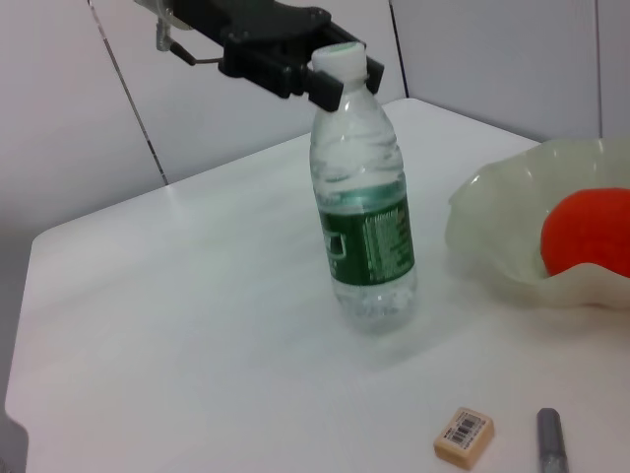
(1) camera distance: the spot at (46, 349) less than the spot at (341, 352)?
Solution: Nope.
(2) What is the depth value of the spot at (374, 324)?
Solution: 46.9 centimeters.
(3) Is the spot at (497, 231) less than 82 centimeters out from the lens?
Solution: Yep.
(4) I want to know how far the spot at (565, 372) is from the camera.
Solution: 38.0 centimeters.
(5) I'm wondering how far the spot at (46, 349) is from the spot at (498, 295).
Solution: 40.8 centimeters.
(6) How far is it from the spot at (497, 231) over to the spot at (341, 352)?
Solution: 17.2 centimeters.
(7) what is distance of the spot at (520, 245) to the camera
Solution: 50.4 centimeters.
